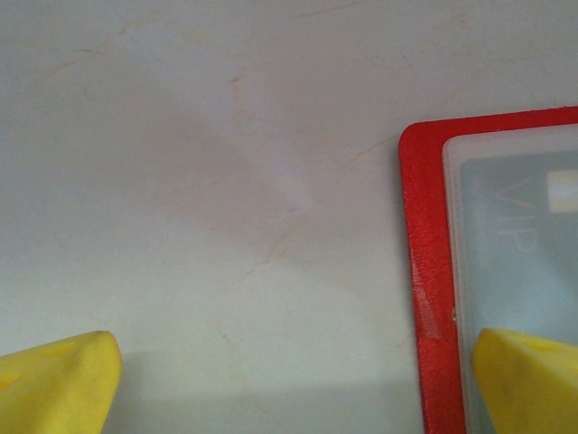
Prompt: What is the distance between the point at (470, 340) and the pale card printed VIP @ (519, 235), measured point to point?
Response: Around 3.2cm

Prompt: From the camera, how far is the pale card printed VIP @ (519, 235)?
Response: Around 9.9cm

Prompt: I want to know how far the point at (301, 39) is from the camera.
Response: Around 11.0cm

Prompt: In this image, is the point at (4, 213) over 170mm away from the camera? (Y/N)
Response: N

